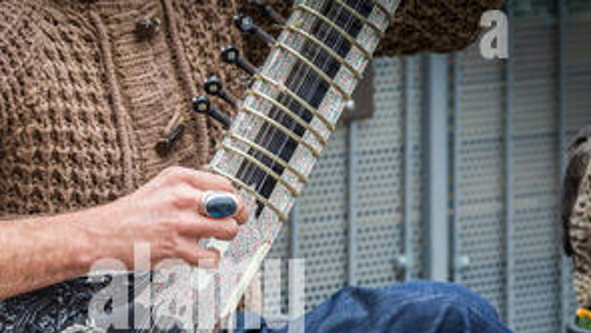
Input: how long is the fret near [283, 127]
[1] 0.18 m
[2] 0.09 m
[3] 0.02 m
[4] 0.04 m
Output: [2] 0.09 m
